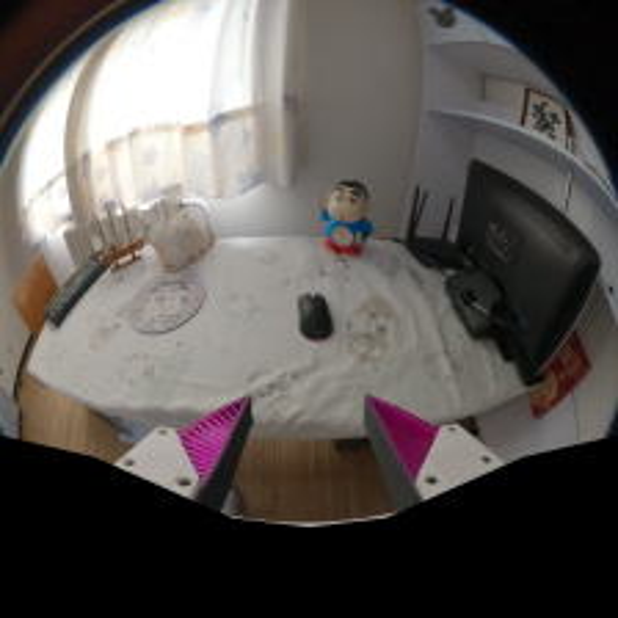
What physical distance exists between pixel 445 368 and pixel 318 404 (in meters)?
0.28

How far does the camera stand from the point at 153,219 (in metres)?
0.80

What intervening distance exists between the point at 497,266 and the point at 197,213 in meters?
1.06

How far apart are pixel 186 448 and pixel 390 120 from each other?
3.349 feet

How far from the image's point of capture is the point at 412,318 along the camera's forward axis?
541mm

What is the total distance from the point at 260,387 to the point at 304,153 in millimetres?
820

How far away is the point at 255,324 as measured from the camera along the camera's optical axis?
1.654ft

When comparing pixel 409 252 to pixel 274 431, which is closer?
pixel 274 431

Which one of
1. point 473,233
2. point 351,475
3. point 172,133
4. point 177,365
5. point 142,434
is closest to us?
point 177,365

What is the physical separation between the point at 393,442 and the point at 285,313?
45.1 cm

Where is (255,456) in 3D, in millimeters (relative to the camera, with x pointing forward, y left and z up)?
(961, 255, -700)

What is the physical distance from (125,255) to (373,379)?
0.81m

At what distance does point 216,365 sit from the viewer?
42.2cm

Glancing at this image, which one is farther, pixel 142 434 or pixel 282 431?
pixel 142 434

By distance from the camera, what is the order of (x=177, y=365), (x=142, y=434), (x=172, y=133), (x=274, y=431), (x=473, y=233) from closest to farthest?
(x=274, y=431)
(x=177, y=365)
(x=473, y=233)
(x=172, y=133)
(x=142, y=434)

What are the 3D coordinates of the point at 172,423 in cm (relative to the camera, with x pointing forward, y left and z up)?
(35.1, 25.1, -21.1)

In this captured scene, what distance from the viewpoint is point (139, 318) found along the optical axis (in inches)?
18.91

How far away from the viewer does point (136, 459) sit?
0.207ft

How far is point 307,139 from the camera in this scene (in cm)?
73.6

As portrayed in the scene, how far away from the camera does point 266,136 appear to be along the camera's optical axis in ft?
2.31

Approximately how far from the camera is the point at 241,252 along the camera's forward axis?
0.70 meters

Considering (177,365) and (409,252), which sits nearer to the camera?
(177,365)

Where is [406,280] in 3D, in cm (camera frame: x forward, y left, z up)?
(64.8, -27.8, 8.0)
